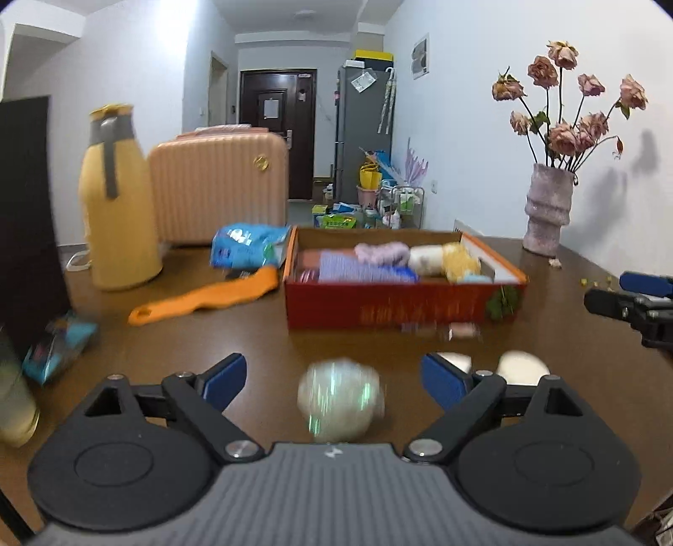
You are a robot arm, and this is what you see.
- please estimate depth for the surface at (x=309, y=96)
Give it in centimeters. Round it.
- 416 centimeters.
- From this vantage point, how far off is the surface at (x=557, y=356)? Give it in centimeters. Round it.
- 33 centimeters.
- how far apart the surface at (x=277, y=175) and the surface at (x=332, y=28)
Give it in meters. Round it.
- 4.30 meters.
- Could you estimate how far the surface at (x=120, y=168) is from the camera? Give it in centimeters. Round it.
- 38 centimeters.
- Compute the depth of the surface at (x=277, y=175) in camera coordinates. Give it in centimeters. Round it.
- 59 centimeters.
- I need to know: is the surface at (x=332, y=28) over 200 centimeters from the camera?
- Yes.
